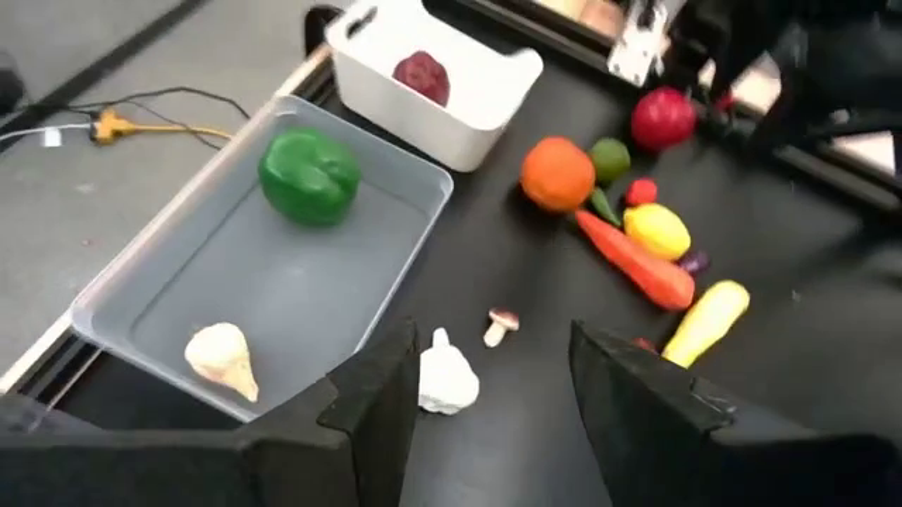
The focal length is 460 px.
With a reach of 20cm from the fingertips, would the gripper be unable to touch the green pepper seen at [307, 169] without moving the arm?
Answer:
yes
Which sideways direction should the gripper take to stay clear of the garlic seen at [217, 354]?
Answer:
right
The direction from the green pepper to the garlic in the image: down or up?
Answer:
down
